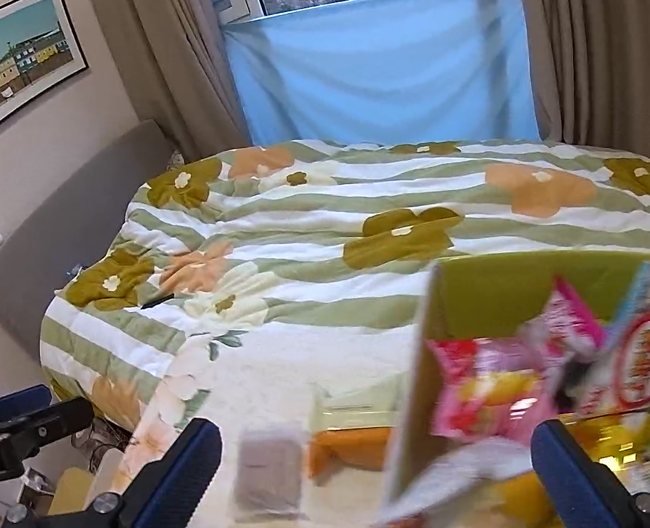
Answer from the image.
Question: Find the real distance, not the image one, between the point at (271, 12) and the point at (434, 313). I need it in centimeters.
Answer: That's roughly 148.9 cm.

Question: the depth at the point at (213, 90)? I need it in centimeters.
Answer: 139.5 cm from the camera.

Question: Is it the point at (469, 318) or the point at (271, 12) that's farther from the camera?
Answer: The point at (271, 12) is the more distant one.

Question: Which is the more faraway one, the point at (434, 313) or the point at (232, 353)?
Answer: The point at (232, 353) sits farther back.

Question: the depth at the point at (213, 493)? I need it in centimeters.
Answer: The depth is 33.6 cm.

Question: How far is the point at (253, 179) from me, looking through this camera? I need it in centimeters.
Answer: 123.6 cm from the camera.

